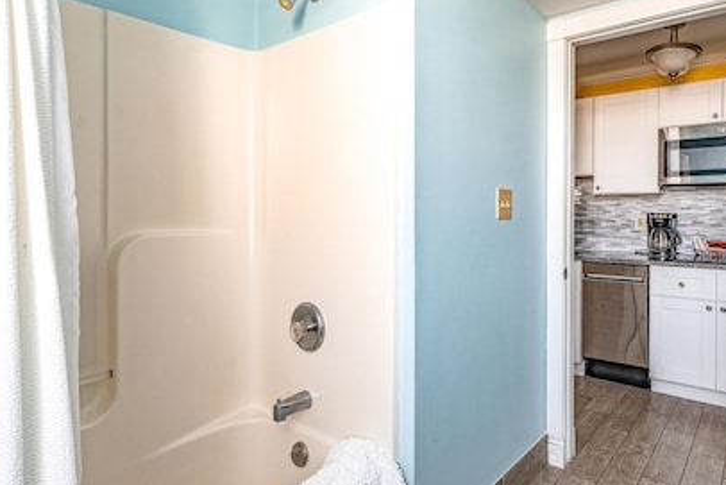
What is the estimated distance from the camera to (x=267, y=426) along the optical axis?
1858 millimetres

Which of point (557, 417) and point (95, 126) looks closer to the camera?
point (95, 126)

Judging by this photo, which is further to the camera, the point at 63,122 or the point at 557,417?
the point at 557,417

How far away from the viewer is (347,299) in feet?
5.15

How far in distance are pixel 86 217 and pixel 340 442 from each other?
1.08 metres

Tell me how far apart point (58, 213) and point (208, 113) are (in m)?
0.99

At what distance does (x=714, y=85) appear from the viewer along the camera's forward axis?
9.22 ft

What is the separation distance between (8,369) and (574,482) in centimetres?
216

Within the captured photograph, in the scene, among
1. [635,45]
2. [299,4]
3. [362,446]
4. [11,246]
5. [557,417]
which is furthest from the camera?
[635,45]

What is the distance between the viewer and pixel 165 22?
1.69 m

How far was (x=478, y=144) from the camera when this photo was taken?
5.46ft

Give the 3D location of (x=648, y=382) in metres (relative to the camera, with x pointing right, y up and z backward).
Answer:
(1.99, -0.96, -2.97)

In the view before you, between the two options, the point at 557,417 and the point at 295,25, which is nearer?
the point at 295,25

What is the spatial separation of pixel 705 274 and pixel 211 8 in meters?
3.12

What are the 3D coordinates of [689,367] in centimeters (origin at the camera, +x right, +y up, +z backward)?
(214, -81, -276)

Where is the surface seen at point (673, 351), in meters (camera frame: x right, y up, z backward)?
(2.08, -0.72, -2.83)

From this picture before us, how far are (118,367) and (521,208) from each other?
1640mm

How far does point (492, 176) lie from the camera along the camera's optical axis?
1747mm

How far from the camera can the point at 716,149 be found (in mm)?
2764

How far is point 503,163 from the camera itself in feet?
5.94

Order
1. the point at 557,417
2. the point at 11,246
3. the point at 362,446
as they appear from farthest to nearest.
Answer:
the point at 557,417, the point at 362,446, the point at 11,246

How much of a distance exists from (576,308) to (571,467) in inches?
54.6

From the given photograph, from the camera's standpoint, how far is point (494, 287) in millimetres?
1777
